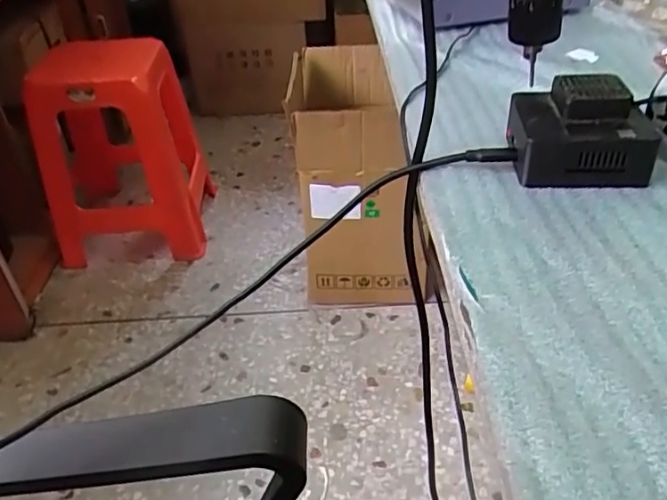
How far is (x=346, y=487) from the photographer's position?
3.386 ft

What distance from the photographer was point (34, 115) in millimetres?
1526

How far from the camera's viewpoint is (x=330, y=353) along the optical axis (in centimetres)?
129.5

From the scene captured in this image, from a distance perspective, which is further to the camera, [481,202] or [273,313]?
[273,313]

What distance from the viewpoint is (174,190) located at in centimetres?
161.3

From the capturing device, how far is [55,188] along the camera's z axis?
1614 mm

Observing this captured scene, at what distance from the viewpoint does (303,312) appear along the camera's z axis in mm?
1391

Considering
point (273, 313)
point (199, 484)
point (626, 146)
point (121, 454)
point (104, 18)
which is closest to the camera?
point (626, 146)

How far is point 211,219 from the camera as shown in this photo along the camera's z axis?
1815mm

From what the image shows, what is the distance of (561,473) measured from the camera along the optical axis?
0.208 meters

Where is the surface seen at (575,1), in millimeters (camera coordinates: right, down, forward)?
(248, -255, 604)

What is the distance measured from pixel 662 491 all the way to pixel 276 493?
29.7 centimetres

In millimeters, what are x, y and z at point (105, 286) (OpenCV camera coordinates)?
(-600, 97, 1580)

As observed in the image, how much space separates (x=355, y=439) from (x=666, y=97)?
34.77 inches

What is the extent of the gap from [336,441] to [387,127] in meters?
0.586

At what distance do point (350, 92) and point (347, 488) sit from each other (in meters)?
0.958

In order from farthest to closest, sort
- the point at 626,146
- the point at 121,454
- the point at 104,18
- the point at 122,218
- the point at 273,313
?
the point at 104,18 > the point at 122,218 > the point at 273,313 > the point at 121,454 > the point at 626,146

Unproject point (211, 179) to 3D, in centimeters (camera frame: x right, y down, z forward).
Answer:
(-41.6, -24.2, 204.2)

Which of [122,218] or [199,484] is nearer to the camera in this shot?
[199,484]

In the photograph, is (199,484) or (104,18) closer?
(199,484)

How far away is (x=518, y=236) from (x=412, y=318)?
3.439 ft

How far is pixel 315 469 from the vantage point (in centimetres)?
106.4
